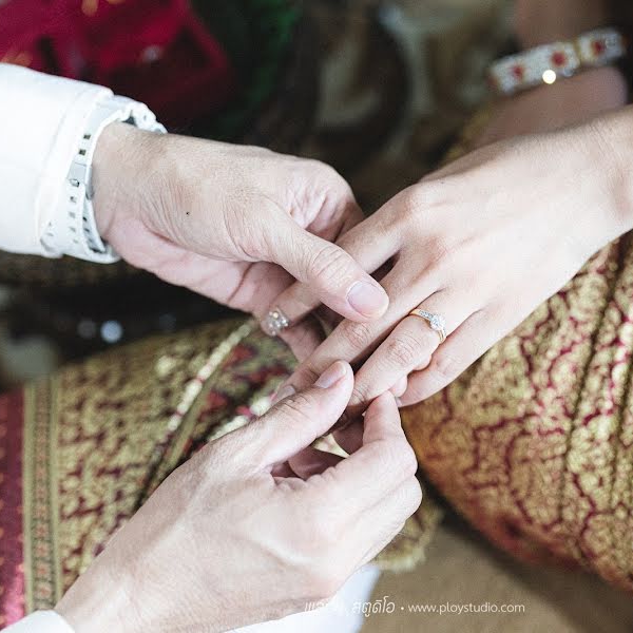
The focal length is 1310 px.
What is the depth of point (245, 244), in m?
0.487
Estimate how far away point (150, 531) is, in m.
0.441
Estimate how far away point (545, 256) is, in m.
0.490
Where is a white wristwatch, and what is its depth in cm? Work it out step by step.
Pixel: (79, 184)
Edge pixels: (64, 253), (121, 97)
Apparent size = √((121 - 64)² + (253 - 97)²) = 166 px
Physical size ≈ 6.4 cm
Depth = focal length × physical size / apparent size = 1310 × 6.4 / 166 = 50.5 cm
